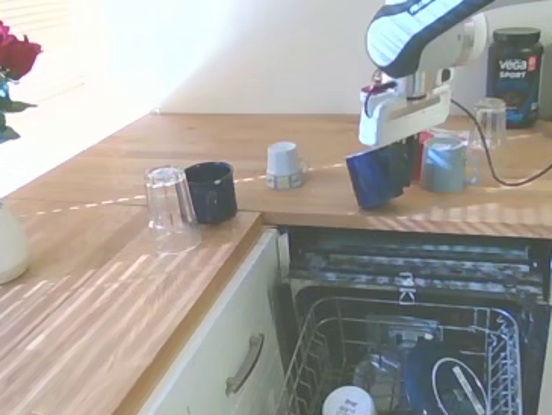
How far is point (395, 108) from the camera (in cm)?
94.3
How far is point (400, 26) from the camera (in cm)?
77.5
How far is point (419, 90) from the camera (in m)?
0.94
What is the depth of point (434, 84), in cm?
95.4
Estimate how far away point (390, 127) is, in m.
0.95
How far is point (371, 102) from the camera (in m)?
0.92
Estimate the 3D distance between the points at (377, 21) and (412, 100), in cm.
18.6
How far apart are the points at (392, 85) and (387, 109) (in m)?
0.04
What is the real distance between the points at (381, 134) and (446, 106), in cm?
16.9
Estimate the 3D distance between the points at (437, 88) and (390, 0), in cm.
17.1
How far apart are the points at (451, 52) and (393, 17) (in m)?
0.10
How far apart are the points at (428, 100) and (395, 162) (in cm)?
11.8
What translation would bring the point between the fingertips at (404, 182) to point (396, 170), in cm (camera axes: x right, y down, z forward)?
-1.6, -2.1, -1.7
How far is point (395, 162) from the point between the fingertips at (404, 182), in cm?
4.6
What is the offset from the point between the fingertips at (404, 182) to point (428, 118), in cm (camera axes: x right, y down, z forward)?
3.4, -10.7, -4.0
